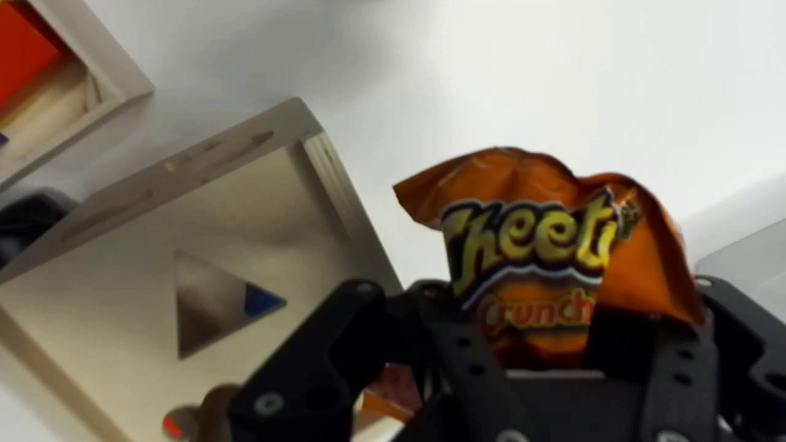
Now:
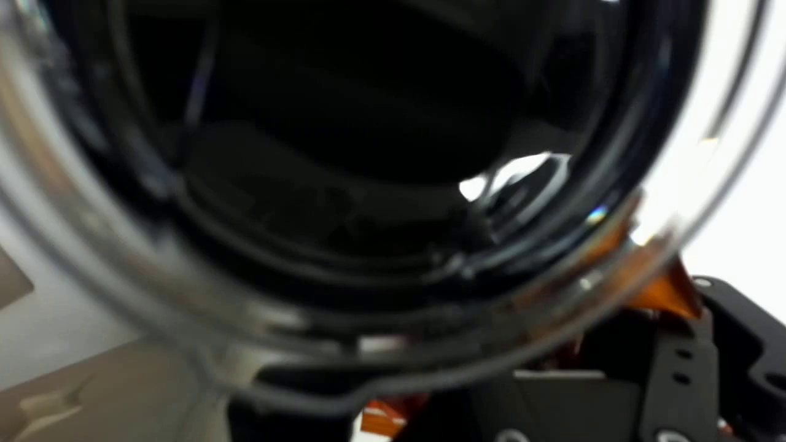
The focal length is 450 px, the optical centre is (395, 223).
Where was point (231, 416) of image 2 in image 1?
on the gripper
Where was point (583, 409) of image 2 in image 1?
on the gripper
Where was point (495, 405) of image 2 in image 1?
on the gripper
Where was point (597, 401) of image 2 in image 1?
on the gripper
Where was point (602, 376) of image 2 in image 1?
on the gripper
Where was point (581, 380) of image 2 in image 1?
on the gripper
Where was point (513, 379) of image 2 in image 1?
on the gripper
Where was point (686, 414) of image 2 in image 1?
on the gripper
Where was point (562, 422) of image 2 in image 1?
on the gripper
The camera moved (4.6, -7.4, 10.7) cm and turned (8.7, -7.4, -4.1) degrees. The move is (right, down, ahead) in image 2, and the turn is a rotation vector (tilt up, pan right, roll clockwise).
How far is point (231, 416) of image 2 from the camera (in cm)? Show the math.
Same point in image 1: it moves with the camera, so can't triangulate
Depth by eye ≈ 8.3 cm
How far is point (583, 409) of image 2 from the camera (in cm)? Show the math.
Same point in image 1: it moves with the camera, so can't triangulate
Depth by eye ≈ 8.7 cm
